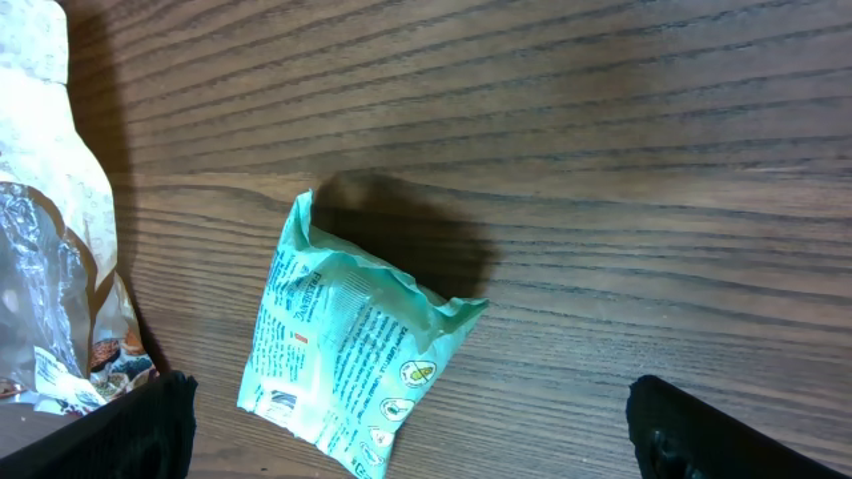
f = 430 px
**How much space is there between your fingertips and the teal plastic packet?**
5.1 centimeters

